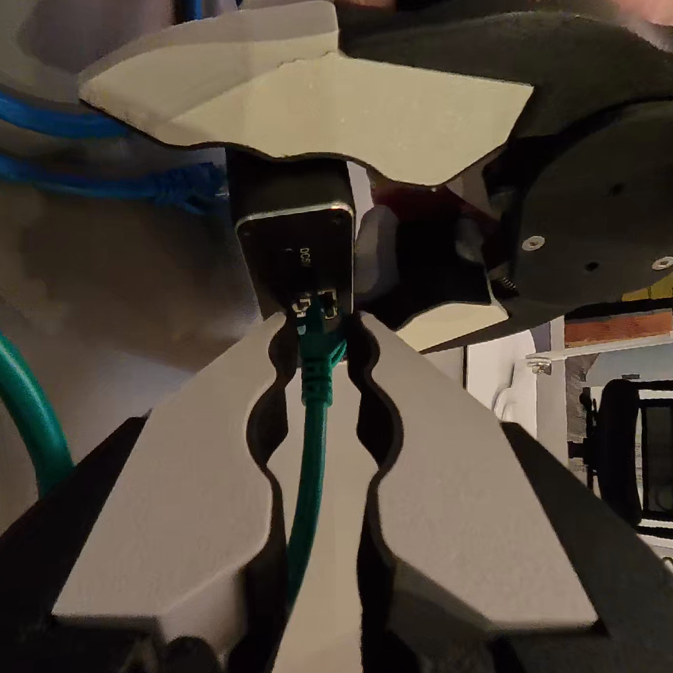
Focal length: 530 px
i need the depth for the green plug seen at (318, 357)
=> 142 mm
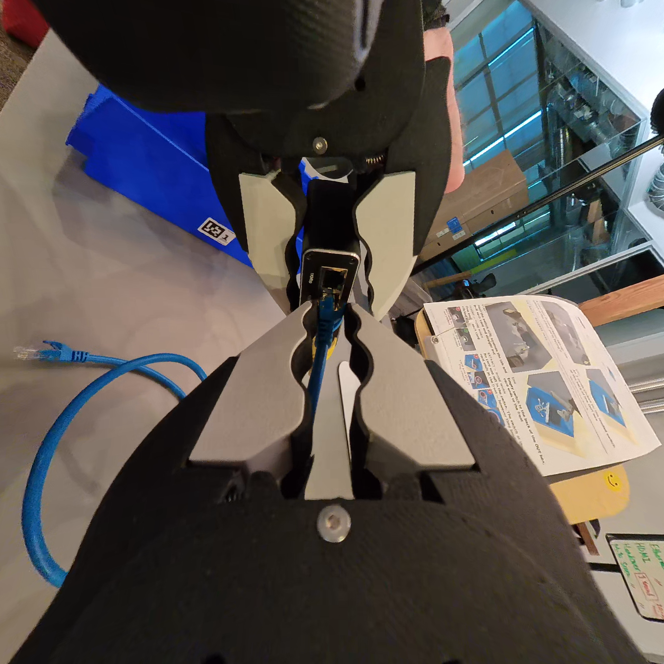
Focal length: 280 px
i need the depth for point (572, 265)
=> 4119 mm
